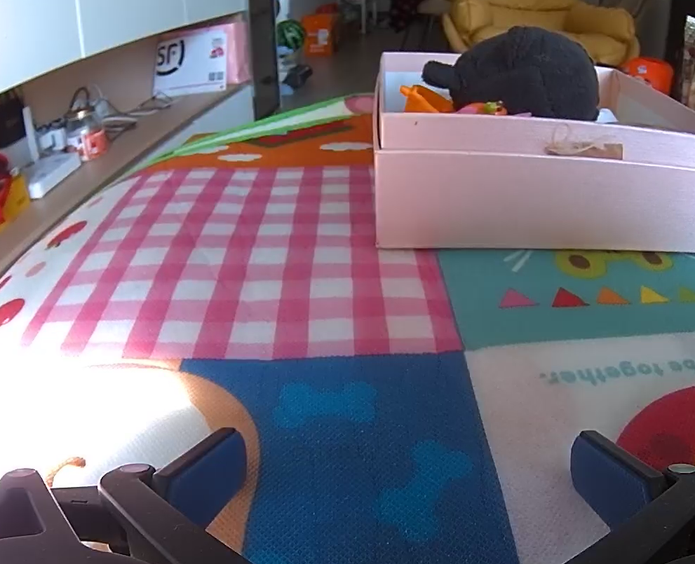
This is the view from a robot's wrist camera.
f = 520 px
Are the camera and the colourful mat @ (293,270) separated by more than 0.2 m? Yes
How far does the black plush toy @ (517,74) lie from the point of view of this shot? 0.244 m
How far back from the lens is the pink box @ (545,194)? 0.233 m
